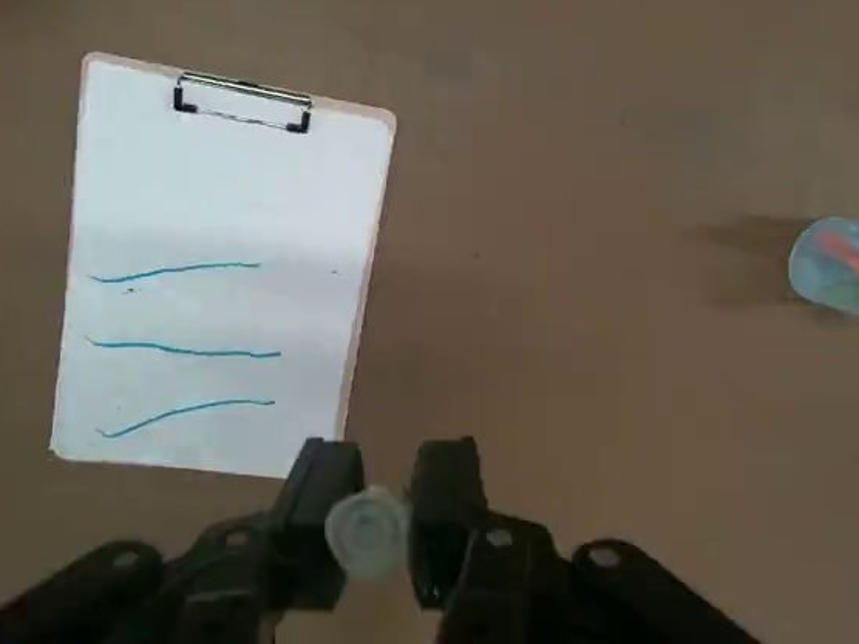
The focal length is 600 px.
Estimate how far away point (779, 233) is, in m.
0.540
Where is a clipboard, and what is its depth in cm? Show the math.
Position in the image: (229, 195)
Edges: (201, 468), (240, 80)
Size in the image = sqrt((240 - 201)^2 + (468 - 80)^2) = 390 px
Actual size ≈ 30.8 cm
Distance = focal length * actual size / size in the image = 600 * 30.8 / 390 = 47.4 cm
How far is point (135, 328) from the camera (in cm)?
45.4
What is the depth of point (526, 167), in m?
0.483
